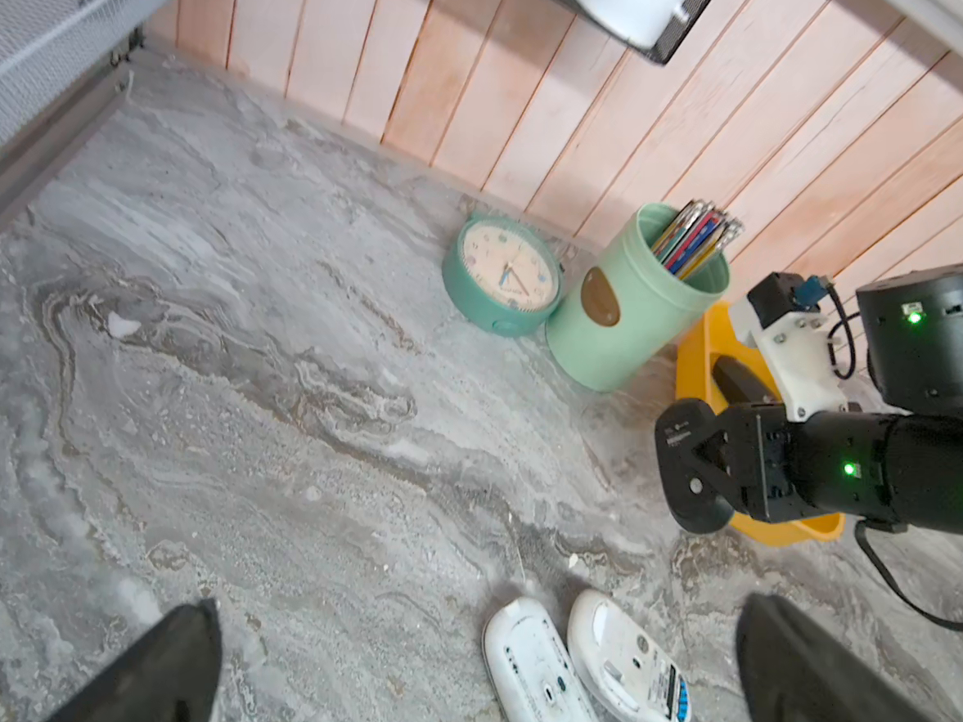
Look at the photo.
Set the gripper width for the green clock: how wide is it in cm? -> around 12cm
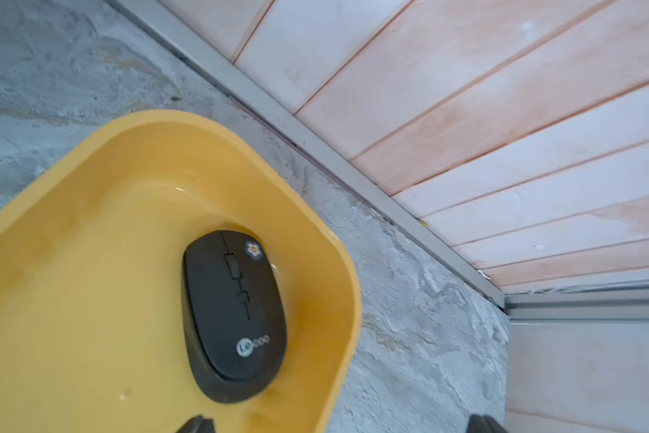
Set the gripper width for the black mouse: how wide is it in cm? -> around 6cm
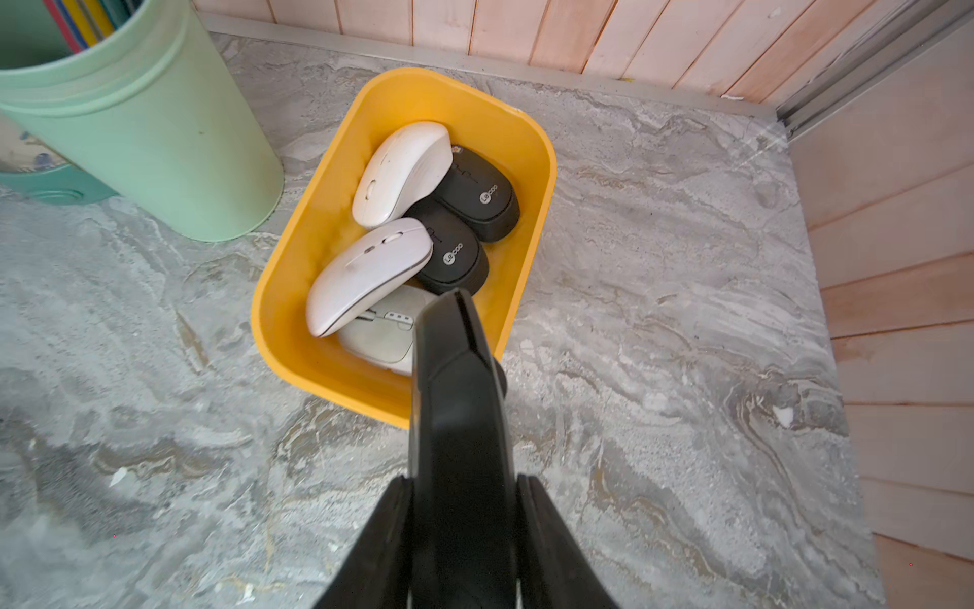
Set the gripper width for the slim white mouse at <411, 161>: how wide is it in cm? -> around 5cm
